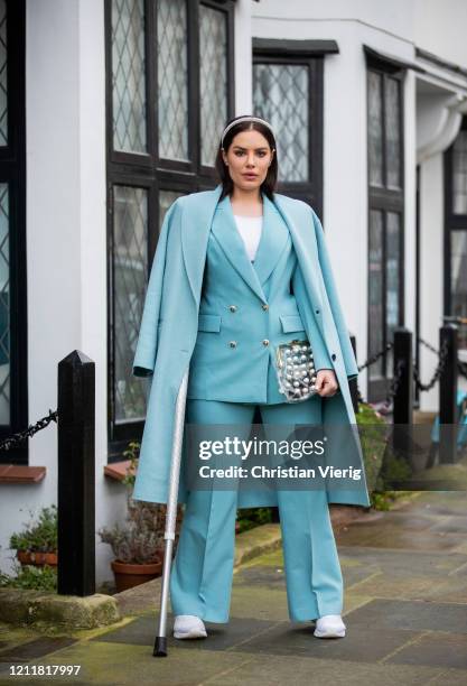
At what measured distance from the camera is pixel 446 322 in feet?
45.9

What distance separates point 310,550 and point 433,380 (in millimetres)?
5541

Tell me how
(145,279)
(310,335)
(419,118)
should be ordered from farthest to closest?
(419,118)
(145,279)
(310,335)

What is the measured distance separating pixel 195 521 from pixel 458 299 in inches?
394

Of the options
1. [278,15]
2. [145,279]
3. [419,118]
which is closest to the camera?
[145,279]

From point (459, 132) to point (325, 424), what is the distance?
10153 millimetres

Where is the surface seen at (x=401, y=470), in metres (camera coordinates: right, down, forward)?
(1.08, 0.82, 9.66)

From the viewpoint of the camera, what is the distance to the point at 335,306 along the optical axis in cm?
570

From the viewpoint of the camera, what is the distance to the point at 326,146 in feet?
39.6

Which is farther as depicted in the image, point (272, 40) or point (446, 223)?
point (446, 223)

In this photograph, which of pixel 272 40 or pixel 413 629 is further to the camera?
pixel 272 40

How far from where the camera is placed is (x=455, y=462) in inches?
431

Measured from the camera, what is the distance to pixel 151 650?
216 inches

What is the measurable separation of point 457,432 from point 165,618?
20.1 feet

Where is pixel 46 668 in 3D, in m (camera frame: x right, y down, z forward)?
(-0.65, 1.13, 5.21)

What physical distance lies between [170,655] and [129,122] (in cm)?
360

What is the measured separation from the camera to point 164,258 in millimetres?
5621

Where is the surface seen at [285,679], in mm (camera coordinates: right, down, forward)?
(173, 1131, 5051)

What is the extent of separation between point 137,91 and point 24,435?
270 cm

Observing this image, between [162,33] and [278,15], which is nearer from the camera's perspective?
[162,33]

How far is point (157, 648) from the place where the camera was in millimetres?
5359

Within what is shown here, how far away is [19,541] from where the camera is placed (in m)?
7.27

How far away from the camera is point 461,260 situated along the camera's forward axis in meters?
15.2
